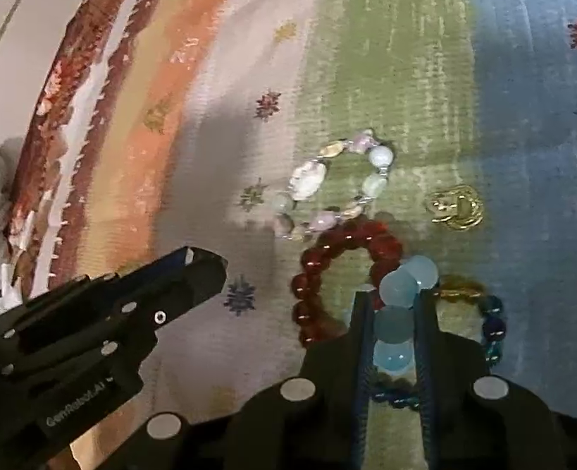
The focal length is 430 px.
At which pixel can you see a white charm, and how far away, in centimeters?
(308,180), 22.2 centimeters

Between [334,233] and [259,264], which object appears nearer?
[334,233]

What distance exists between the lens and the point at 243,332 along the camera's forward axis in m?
0.23

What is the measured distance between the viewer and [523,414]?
64 mm

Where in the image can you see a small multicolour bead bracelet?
[493,321]

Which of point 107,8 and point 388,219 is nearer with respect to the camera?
point 388,219

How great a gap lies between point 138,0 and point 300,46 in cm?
42.2

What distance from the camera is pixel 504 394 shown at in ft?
0.23

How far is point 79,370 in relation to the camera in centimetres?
12.9

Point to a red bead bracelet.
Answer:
[340,264]

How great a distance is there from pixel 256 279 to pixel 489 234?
0.416ft

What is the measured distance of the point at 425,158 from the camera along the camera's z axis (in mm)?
184

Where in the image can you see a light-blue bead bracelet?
(407, 285)

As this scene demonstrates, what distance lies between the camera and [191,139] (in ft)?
1.03

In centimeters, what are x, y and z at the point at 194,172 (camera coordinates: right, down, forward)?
(-6.7, -4.2, 29.8)

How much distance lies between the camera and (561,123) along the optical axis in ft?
0.47

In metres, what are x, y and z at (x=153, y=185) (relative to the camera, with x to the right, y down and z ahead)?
(-0.109, -0.036, 0.332)

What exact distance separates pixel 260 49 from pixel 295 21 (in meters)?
0.03

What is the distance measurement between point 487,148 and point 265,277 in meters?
0.13

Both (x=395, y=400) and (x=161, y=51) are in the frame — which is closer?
(x=395, y=400)

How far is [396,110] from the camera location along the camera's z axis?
20.0cm
